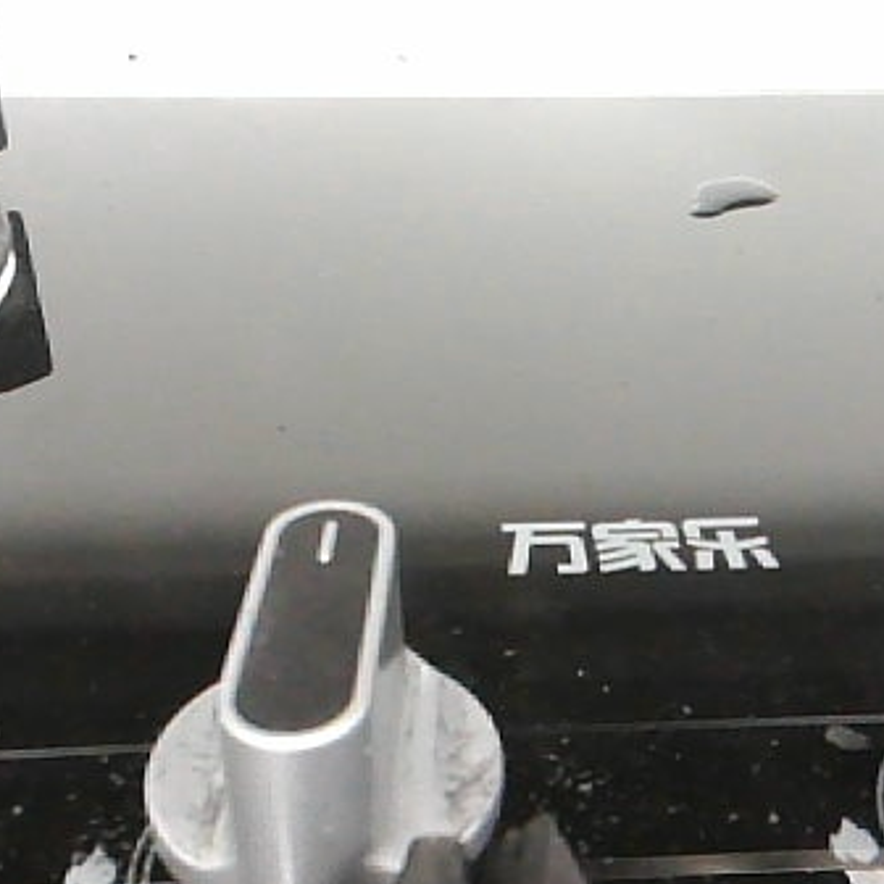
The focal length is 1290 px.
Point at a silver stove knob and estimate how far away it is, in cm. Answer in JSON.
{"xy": [332, 751], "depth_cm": 13.0}
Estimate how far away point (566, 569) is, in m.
0.225
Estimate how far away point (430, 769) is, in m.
0.154
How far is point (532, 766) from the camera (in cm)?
18.5
